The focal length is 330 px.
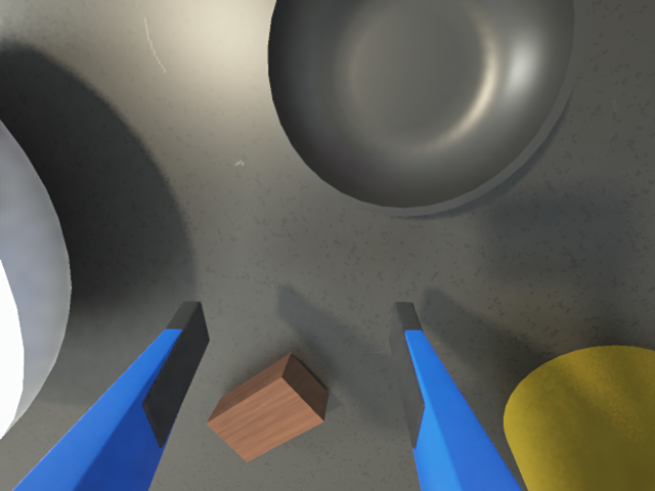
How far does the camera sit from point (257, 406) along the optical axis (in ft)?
0.506

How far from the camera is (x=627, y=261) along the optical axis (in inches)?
4.94

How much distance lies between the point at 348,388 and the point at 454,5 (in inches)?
6.41

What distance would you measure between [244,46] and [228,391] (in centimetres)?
16.4

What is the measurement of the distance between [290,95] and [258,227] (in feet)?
0.185

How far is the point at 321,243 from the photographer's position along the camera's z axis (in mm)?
141

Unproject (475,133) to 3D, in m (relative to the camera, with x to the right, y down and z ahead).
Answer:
(0.051, -0.038, 0.112)

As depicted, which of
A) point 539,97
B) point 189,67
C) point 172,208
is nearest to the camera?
point 539,97

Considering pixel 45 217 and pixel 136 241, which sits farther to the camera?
pixel 136 241

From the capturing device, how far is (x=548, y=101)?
9.6cm

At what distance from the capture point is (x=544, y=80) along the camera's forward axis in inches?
3.80

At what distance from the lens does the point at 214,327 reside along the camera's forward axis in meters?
0.164

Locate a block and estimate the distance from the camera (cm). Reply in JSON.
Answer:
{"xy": [269, 408], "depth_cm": 15.3}

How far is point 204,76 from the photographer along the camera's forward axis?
0.409 ft

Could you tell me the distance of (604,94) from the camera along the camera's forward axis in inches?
4.29

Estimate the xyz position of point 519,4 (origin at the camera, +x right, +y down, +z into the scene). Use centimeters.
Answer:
(5.6, -7.1, 9.6)

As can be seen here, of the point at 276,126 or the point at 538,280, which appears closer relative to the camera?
the point at 276,126

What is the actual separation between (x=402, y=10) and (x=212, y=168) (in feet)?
0.295
